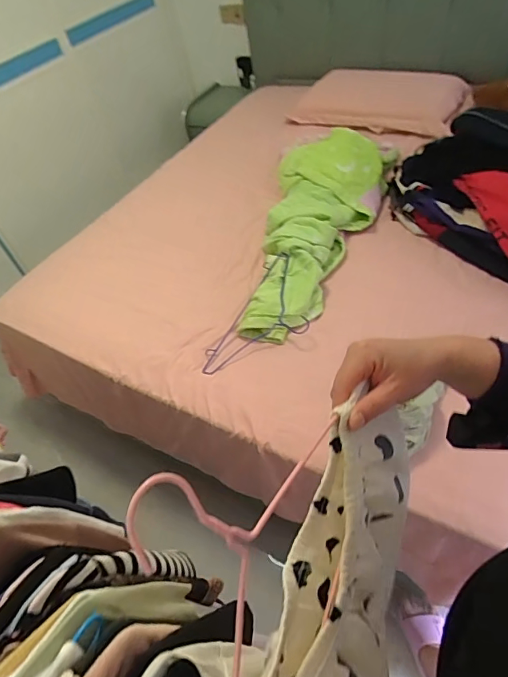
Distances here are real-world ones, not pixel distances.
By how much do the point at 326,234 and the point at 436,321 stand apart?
1.363ft

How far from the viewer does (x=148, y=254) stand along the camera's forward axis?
1.516 m

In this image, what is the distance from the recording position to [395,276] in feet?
4.476

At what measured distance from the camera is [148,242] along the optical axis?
1.540 metres

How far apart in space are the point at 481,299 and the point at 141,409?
100.0cm

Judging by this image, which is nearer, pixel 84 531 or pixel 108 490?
pixel 84 531

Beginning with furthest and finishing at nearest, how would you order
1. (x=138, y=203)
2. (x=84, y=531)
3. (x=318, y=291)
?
(x=138, y=203) → (x=318, y=291) → (x=84, y=531)

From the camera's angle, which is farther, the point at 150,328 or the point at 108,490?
the point at 108,490

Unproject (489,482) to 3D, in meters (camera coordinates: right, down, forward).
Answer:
(0.457, 0.279, 0.876)

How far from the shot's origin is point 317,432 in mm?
1051

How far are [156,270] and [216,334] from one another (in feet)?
1.215

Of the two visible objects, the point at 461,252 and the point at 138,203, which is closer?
the point at 461,252

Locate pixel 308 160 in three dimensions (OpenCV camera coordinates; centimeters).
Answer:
(18.7, -61.0, 154.4)

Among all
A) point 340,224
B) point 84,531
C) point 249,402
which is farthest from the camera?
point 340,224

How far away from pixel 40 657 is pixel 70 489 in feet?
1.334

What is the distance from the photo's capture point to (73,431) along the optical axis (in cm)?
216.6

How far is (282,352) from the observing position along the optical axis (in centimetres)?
121.7

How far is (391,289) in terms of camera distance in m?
1.351

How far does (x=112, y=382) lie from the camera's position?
4.289ft

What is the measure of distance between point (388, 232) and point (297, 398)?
68.0cm

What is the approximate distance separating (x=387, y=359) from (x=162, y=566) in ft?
1.461

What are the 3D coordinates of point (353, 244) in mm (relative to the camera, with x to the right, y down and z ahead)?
(321, -302, 1453)

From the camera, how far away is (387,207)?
1474 millimetres
